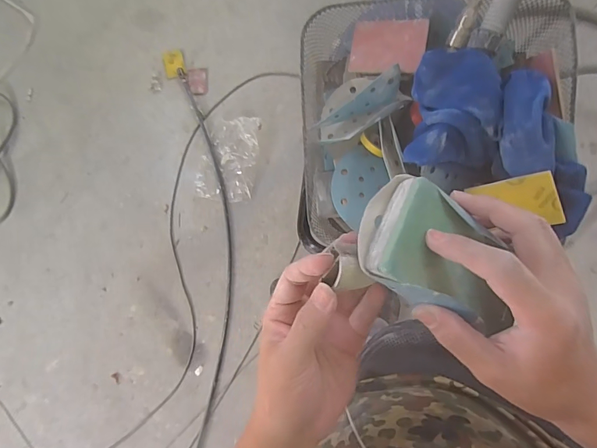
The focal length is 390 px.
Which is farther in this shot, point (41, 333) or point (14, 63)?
point (14, 63)

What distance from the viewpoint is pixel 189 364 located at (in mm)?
1345

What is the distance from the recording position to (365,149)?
0.58m

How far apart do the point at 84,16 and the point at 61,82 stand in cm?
26.7

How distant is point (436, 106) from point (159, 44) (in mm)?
1307

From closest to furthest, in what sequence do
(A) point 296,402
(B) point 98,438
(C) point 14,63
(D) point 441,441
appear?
(A) point 296,402
(D) point 441,441
(B) point 98,438
(C) point 14,63

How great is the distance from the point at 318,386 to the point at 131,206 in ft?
4.31

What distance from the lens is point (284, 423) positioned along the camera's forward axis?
0.897ft

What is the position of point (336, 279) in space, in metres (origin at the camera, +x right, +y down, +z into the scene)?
(0.025, 0.036, 0.254)

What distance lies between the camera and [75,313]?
141.1 centimetres

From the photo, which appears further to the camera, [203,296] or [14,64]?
[14,64]

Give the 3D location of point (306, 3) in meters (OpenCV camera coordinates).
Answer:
(0.029, -0.808, 1.429)

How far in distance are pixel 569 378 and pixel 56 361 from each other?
160.9 centimetres

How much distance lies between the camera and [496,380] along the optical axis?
24.9 centimetres

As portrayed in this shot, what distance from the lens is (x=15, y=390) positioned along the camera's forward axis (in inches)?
55.18

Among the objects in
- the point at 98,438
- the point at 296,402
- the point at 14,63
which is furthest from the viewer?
the point at 14,63

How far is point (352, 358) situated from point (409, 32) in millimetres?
451

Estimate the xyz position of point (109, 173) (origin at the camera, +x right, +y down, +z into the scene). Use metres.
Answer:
(-0.709, -0.190, 1.460)

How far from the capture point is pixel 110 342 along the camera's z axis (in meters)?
1.38

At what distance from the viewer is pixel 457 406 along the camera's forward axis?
0.37 metres

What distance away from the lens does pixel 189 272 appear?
138.3 centimetres

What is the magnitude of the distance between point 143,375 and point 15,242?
0.69 meters

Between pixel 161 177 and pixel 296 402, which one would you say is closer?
pixel 296 402
